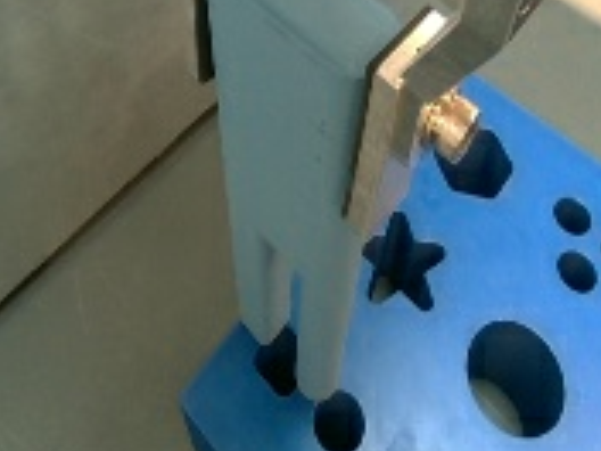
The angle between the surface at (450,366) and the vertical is 89 degrees.
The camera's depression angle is 54 degrees.
